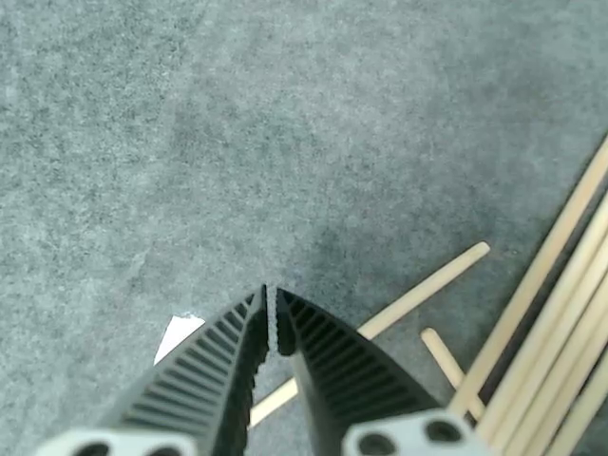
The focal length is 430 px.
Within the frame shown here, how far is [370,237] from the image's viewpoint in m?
0.157

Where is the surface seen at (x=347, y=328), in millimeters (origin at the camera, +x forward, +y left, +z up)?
(105, -11, -24)

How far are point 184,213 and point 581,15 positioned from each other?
0.164 meters

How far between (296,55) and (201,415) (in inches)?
5.10

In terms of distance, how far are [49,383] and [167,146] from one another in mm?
98

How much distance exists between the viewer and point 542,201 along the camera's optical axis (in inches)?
6.13

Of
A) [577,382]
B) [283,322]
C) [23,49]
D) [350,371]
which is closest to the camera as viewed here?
[350,371]

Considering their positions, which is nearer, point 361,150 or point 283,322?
point 283,322

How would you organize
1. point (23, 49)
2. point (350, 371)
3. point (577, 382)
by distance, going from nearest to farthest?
point (350, 371)
point (577, 382)
point (23, 49)

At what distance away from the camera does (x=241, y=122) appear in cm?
16.1

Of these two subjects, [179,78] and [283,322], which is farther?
[179,78]

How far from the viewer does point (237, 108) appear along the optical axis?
0.161 metres

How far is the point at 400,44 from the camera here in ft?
0.522

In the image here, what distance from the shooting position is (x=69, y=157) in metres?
0.163

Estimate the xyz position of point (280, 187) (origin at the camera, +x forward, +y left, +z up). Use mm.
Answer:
(159, 8, 15)

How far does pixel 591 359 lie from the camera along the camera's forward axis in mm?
145

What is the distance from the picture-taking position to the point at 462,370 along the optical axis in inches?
6.06

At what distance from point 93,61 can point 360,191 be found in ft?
0.370

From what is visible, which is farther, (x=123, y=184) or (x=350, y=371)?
(x=123, y=184)

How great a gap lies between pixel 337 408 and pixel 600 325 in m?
0.114

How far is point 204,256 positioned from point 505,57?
13.3 centimetres

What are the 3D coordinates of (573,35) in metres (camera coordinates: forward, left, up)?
(0.157, -0.100, 0.071)

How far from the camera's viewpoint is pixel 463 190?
15.7 centimetres
